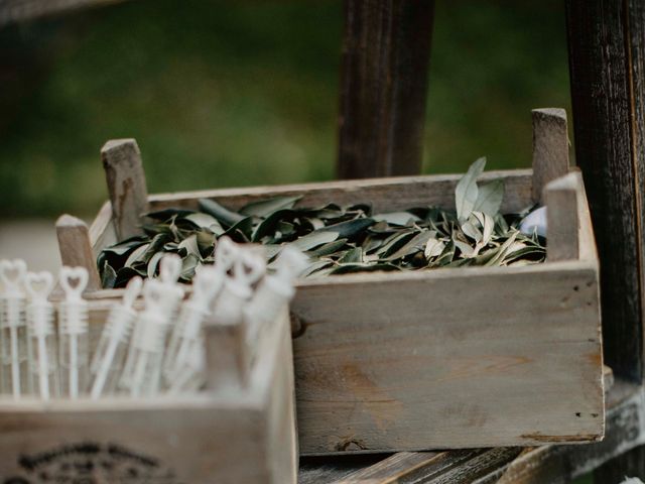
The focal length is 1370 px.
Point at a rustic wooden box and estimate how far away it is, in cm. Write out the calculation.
Position in the image: (432, 320)
Opposite edges: (78, 239), (602, 360)
Size in pixels = √((602 − 78)² + (360 − 239)²) = 538 px
True size ≈ 34.5 cm
Distance = focal length × true size / size in pixels = 1370 × 34.5 / 538 = 87.9 cm
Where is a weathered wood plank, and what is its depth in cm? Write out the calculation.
Position in the image: (364, 194)
Opposite edges: (149, 200), (530, 188)
Size in pixels = √((530 − 149)² + (200 − 188)²) = 381 px
True size ≈ 29.0 cm
Distance = focal length × true size / size in pixels = 1370 × 29.0 / 381 = 104.3 cm
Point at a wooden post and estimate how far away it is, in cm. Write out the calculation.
Position in the image: (125, 186)
Opposite edges: (120, 139), (131, 236)
Size in pixels = √((131 − 120)² + (236 − 139)²) = 98 px
True size ≈ 7.5 cm
Distance = focal length × true size / size in pixels = 1370 × 7.5 / 98 = 104.8 cm
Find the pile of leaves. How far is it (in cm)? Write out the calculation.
Position in the image: (337, 234)
Opposite edges: (101, 252), (539, 237)
Size in pixels = √((539 − 101)² + (252 − 237)²) = 438 px
True size ≈ 31.3 cm
Distance = focal length × true size / size in pixels = 1370 × 31.3 / 438 = 97.9 cm
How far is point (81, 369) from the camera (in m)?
0.849
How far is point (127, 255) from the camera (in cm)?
98.5
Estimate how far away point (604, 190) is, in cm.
104.6
